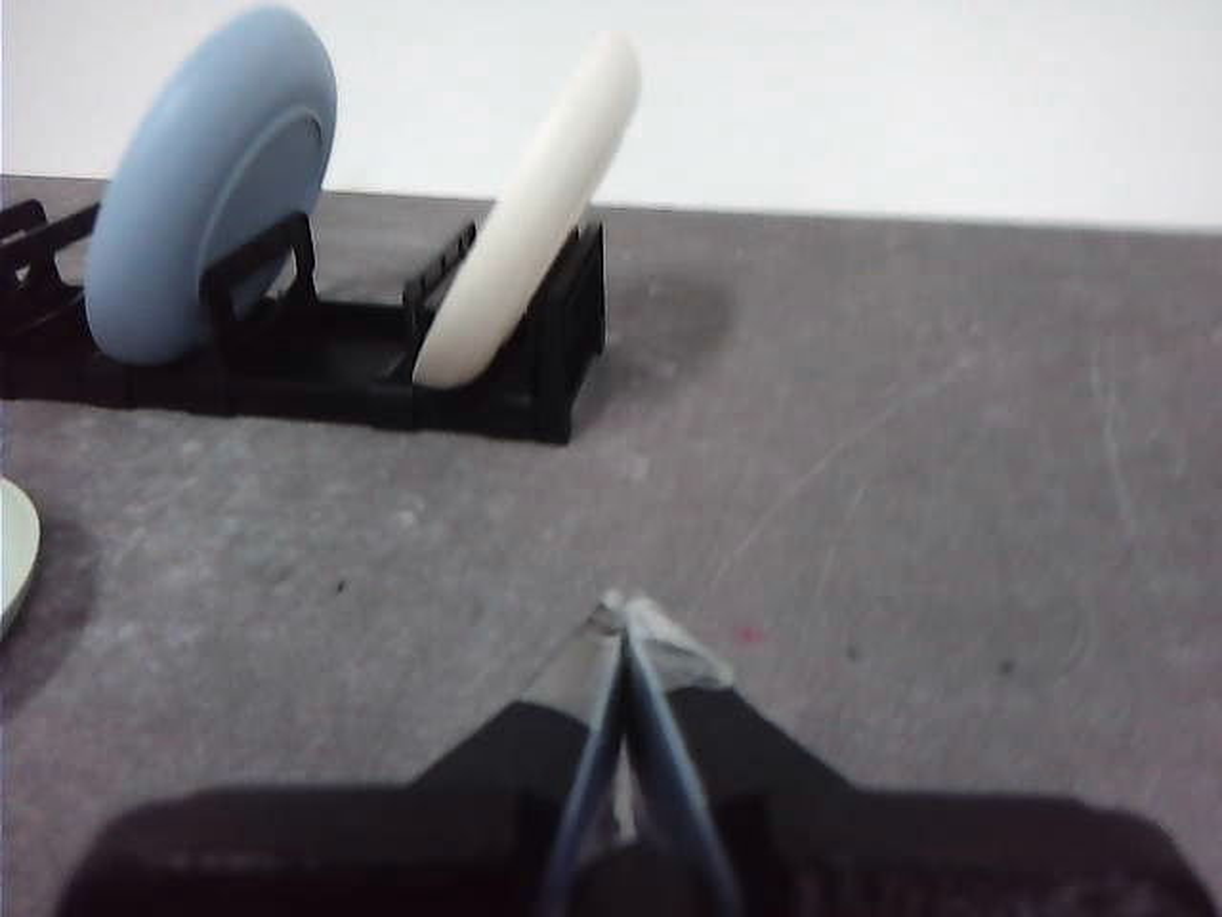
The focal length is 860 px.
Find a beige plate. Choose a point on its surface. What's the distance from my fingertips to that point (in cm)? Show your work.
Where the fingertips would meet: pixel (625, 622), depth ≈ 13.4 cm
Beige plate: pixel (537, 213), depth ≈ 33.8 cm
Forward = object depth - fingertip depth = 33.8 - 13.4 = 20.4 cm
Right of the fingertips ≈ -3.5 cm
Down from the fingertips ≈ -12.1 cm
Distance = √(forward² + right² + down²) = √(20.4² + (-3.5)² + (-12.1)²) = 24.0 cm
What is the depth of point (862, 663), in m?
0.30
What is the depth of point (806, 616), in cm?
32.5
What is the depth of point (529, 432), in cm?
42.6
